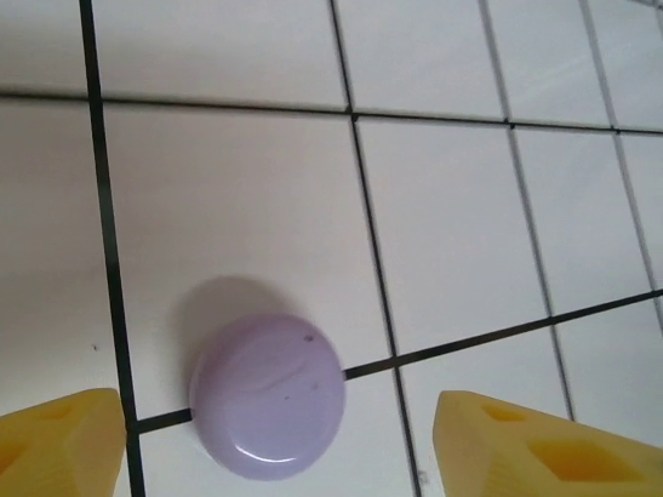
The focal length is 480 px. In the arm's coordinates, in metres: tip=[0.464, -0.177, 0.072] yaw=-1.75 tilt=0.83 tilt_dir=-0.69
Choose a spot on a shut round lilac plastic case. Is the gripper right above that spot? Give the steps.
Shut round lilac plastic case: pixel (268, 395)
Where the gripper would land: (201, 395)
Error right in the picture ≈ 0.019 m
Error up in the picture ≈ -0.001 m
Picture right, in the arm's axes = (cos(yaw), sin(yaw)) = (cos(-1.75), sin(-1.75)) = (-0.178, -0.984)
Picture up, in the arm's axes = (-sin(yaw), cos(yaw)) = (0.984, -0.178)
Move = error right × picture right + error up × picture up = 0.019 × (-0.178, -0.984) + (-0.001) × (0.984, -0.178) = (-0.004, -0.019) m
Goal = tip + move = (0.464, -0.177) + (-0.004, -0.019) = (0.460, -0.196) m
Distance to move = √((-0.004)² + (-0.019)²) = 0.019 m
Lined up (within 0.02 m)? 0.019 < 0.02, so yes
